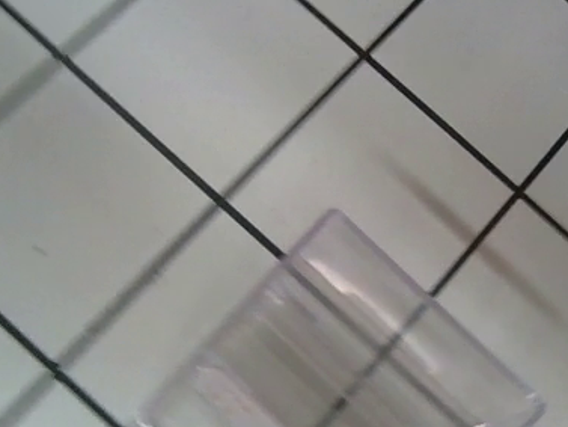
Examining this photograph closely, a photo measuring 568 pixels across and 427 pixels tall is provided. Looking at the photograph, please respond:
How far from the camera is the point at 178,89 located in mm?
284

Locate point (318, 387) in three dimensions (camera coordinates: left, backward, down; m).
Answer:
(-0.015, -0.255, 0.075)

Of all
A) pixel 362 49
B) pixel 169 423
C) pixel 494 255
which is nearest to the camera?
pixel 169 423

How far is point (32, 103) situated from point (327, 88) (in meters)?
0.13

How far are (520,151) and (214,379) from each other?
179 millimetres

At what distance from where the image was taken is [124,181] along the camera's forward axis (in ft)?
0.90

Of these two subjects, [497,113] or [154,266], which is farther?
[497,113]

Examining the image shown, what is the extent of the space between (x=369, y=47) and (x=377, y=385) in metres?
0.16

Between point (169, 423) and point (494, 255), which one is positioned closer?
point (169, 423)

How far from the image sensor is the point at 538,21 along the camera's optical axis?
0.30 meters

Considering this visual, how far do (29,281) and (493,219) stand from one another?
0.689ft

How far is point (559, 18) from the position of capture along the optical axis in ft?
0.99

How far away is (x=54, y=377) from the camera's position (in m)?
0.25

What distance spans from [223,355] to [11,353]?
8.8cm

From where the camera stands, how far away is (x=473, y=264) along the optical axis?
0.27 meters

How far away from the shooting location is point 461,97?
289 mm

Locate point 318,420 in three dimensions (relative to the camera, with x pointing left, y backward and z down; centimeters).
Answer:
(-1.5, -25.1, 8.9)

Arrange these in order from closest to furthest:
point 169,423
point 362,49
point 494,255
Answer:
point 169,423
point 494,255
point 362,49

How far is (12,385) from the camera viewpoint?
252 millimetres

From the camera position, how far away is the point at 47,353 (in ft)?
0.84

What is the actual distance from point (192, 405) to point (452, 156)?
6.47 inches

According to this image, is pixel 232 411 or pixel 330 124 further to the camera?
pixel 330 124

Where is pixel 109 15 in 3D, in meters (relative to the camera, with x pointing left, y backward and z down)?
(0.081, -0.291, -0.092)
